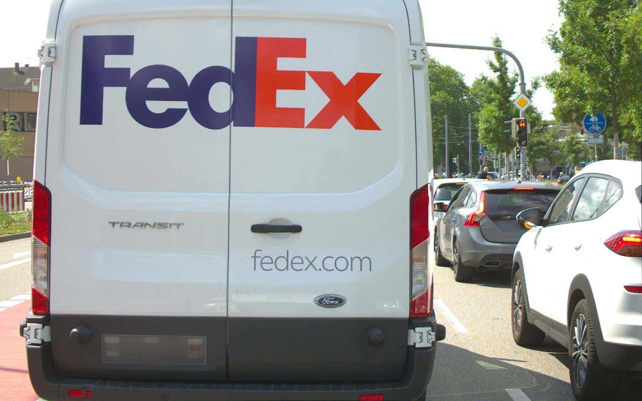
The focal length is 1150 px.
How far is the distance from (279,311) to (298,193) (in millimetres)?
548

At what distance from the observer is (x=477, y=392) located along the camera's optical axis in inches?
324

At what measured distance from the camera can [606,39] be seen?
68.4ft

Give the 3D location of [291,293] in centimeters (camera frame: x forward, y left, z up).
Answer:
(527, 13, -44)

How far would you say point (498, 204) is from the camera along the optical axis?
16.0 metres

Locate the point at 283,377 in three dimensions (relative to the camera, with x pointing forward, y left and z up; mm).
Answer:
(5269, 165, -828)

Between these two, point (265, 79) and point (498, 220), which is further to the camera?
point (498, 220)

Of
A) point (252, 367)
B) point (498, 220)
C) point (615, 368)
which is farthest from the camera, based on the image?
point (498, 220)

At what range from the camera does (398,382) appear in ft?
17.2

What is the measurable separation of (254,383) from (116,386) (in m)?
0.64

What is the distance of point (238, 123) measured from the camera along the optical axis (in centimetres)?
533

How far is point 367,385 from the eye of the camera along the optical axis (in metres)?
5.29

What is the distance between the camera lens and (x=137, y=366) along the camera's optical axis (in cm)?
536

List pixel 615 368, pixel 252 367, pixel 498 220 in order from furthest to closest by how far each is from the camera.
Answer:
pixel 498 220 → pixel 615 368 → pixel 252 367

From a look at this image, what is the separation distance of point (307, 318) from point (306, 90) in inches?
41.7

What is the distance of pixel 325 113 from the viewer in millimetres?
5324

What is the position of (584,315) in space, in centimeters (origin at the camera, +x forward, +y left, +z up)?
(788, -183, -82)

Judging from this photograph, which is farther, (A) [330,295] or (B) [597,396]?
(B) [597,396]

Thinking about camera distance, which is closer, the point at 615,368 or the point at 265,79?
the point at 265,79

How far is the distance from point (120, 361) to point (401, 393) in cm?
133

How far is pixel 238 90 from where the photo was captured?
535 centimetres

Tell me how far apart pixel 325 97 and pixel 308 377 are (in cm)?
129

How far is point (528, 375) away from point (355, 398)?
4.02 metres
